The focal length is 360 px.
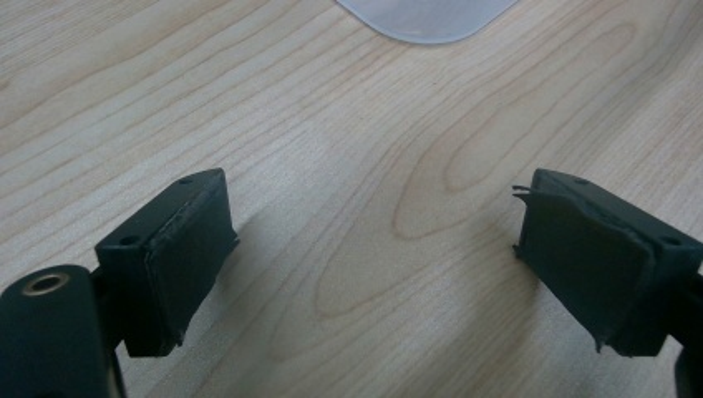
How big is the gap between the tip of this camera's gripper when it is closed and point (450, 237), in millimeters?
22

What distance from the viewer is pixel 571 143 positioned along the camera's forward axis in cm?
11.4

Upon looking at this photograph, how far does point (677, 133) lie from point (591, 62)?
0.119 ft

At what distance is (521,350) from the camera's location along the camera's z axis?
89 millimetres

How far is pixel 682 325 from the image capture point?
0.06 metres

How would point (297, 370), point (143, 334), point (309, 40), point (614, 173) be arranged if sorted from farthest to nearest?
point (309, 40) > point (614, 173) > point (297, 370) > point (143, 334)

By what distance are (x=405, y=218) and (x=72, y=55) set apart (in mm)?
131

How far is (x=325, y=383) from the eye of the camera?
0.09 metres

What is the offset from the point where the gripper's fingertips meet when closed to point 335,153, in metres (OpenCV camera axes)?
(-0.015, -0.016, 0.000)

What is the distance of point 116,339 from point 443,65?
0.396 feet

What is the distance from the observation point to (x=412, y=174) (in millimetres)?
109

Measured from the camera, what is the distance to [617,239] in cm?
6.4

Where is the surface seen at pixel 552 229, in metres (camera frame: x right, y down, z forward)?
(0.044, 0.007, 0.079)

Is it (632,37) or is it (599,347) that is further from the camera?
(632,37)

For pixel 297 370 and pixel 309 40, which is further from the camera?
pixel 309 40

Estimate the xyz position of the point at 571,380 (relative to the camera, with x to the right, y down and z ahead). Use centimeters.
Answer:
(5.3, 4.4, 8.6)

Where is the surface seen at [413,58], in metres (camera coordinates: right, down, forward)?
(0.022, -0.050, 0.127)

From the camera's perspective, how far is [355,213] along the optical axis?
0.10 meters

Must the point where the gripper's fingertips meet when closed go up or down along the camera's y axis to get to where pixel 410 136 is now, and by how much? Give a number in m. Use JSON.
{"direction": "up", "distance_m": 0.022}

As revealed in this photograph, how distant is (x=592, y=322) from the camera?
7.0cm

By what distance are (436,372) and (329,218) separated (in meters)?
0.05

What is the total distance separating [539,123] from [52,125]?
0.16 metres

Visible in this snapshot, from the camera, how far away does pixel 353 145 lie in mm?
113

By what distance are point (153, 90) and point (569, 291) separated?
135 millimetres

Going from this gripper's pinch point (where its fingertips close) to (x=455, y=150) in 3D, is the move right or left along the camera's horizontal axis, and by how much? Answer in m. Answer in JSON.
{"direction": "right", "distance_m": 0.023}

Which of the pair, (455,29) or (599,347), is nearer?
(599,347)

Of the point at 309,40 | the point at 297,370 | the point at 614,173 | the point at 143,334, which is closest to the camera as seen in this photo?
the point at 143,334
